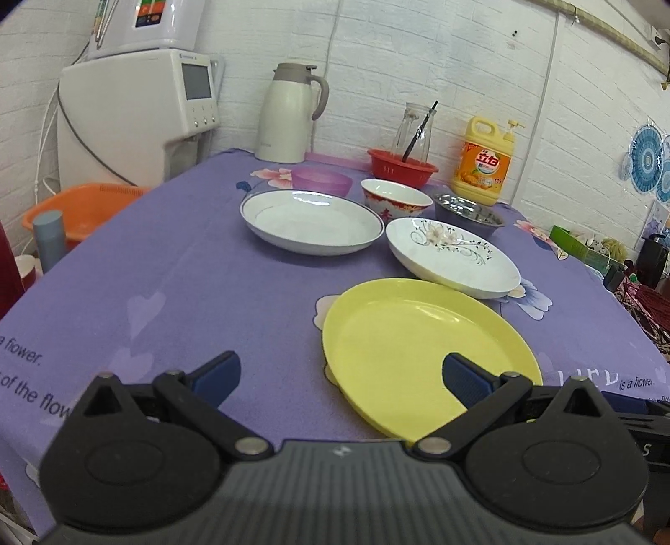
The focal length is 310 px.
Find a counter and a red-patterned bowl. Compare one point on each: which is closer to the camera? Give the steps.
Counter: at (176, 285), depth ≈ 25.1 cm
Red-patterned bowl: at (396, 203), depth ≈ 42.3 cm
Compare the depths: 25.1 < 42.3
Answer: counter
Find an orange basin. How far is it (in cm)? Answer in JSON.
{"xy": [84, 206], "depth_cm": 57.6}
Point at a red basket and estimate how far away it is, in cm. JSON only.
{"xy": [401, 167], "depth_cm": 68.5}
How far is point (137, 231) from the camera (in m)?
0.312
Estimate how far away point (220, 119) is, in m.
0.770
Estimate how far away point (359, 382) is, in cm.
20.2
